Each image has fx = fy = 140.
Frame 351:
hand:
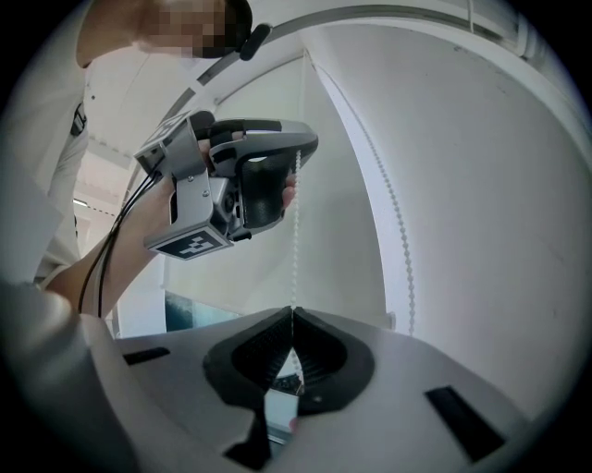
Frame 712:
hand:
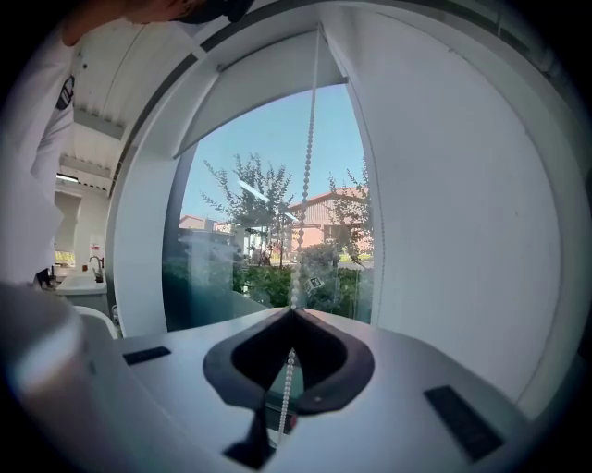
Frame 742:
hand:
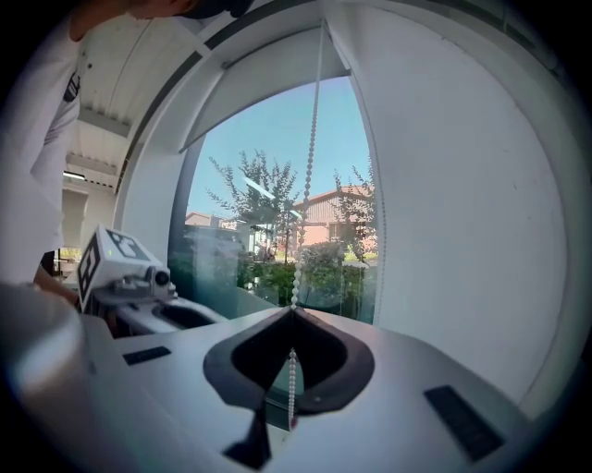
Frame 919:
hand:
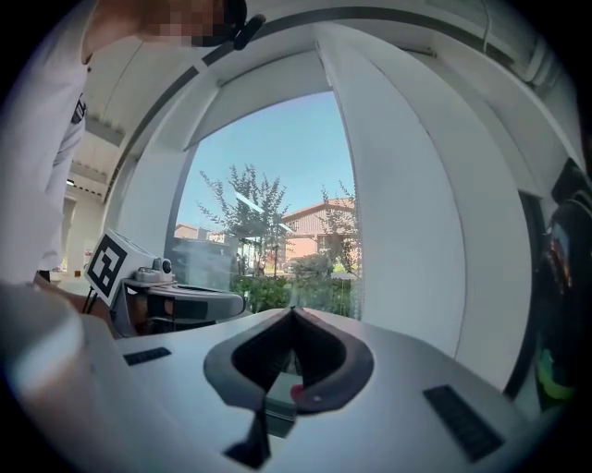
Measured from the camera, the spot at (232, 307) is 6 inches away.
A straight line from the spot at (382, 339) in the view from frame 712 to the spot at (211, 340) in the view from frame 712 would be 3 inches long.
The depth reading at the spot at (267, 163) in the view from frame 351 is 6 inches.
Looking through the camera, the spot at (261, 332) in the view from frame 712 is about 3 inches away.
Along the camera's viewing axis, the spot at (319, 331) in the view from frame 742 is 3 inches out.
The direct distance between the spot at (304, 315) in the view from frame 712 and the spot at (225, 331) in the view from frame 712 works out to 2 inches.
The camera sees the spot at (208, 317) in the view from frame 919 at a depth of 5 inches.
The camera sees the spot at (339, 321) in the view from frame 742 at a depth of 3 inches.
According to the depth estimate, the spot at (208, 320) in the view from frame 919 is 5 inches from the camera.
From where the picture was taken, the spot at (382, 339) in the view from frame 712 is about 2 inches away.
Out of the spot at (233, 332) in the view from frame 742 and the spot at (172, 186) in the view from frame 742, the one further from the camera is the spot at (172, 186) in the view from frame 742.
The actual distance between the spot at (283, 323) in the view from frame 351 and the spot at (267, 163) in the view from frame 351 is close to 6 inches.
